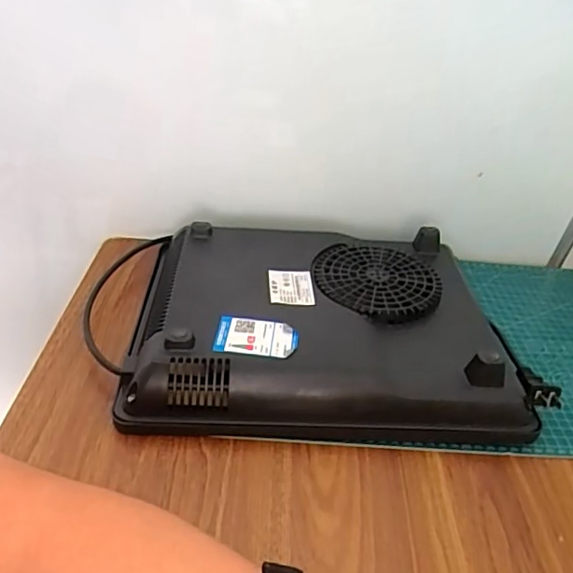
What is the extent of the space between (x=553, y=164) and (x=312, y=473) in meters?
0.462

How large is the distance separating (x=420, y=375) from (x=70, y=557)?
294mm

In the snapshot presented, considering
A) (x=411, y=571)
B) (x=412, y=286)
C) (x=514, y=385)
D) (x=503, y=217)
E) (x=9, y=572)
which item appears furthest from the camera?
(x=503, y=217)

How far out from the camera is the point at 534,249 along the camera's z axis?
0.726 meters

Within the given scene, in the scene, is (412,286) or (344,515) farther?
(412,286)

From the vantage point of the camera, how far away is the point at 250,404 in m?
0.455

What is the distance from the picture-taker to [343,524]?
39.2cm

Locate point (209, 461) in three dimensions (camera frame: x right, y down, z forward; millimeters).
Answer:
(-58, 132, 423)

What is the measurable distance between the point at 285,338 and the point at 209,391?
75mm

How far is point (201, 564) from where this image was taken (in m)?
0.286

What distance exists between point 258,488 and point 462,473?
162mm

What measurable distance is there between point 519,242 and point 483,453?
36.0cm

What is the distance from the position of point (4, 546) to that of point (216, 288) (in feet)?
0.984

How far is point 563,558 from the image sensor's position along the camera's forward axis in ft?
1.269

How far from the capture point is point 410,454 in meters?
0.448

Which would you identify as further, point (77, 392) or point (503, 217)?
point (503, 217)

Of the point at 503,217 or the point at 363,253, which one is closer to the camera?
the point at 363,253

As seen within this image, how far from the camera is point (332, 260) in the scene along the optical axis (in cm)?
57.3

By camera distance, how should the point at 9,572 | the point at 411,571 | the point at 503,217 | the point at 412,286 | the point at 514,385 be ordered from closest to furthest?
1. the point at 9,572
2. the point at 411,571
3. the point at 514,385
4. the point at 412,286
5. the point at 503,217

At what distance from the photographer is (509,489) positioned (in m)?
0.432

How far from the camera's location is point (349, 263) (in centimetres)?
56.8

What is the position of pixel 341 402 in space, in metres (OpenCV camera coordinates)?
(0.044, 0.095, 0.456)

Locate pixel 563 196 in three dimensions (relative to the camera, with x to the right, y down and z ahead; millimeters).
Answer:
(330, -108, 669)
